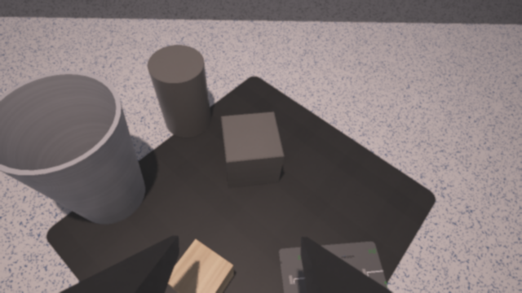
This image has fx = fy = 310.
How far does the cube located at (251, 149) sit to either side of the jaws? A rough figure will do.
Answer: Right by 3 mm.
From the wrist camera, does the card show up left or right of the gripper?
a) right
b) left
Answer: a) right
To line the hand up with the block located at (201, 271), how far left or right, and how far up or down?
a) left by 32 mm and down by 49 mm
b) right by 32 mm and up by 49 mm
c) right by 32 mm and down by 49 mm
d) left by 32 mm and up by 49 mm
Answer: a) left by 32 mm and down by 49 mm
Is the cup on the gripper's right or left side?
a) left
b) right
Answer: a) left
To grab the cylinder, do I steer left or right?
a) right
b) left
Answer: b) left
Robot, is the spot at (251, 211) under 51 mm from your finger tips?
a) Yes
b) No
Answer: b) No
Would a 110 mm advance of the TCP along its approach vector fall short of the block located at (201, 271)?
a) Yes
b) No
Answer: b) No
